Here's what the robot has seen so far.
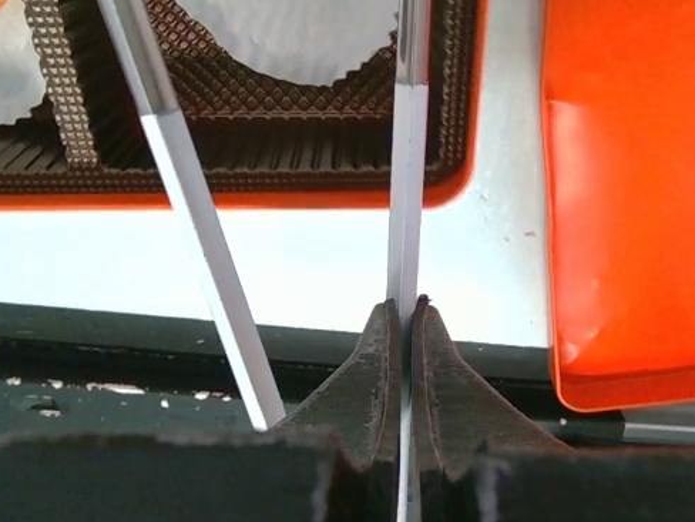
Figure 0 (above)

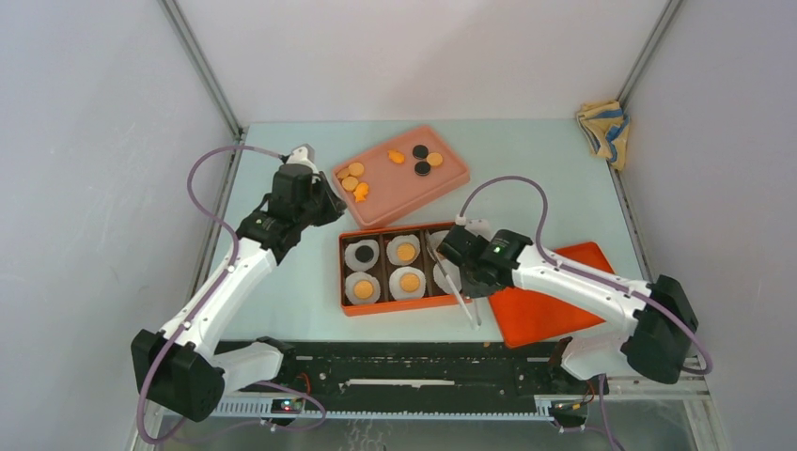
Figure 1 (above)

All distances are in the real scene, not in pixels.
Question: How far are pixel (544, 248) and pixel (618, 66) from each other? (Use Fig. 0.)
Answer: ~74 mm

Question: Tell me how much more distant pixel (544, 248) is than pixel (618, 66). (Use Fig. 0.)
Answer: ~41 mm

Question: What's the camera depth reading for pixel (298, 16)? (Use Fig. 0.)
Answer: ~187 mm

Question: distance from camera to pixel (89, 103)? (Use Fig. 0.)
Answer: ~168 mm

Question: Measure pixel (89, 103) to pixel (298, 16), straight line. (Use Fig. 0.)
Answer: ~65 mm

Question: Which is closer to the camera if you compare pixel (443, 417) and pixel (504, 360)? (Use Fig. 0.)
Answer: Pixel (443, 417)

